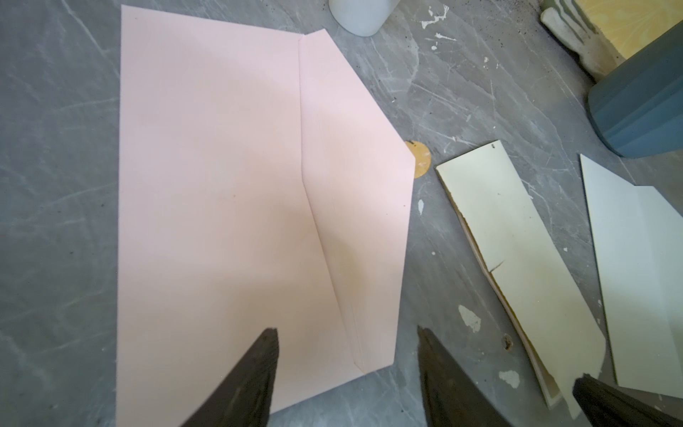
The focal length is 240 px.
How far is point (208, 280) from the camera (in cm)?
12.0
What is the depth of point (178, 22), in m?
0.150
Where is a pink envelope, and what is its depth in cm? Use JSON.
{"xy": [266, 162], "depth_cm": 14.6}
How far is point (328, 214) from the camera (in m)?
0.152
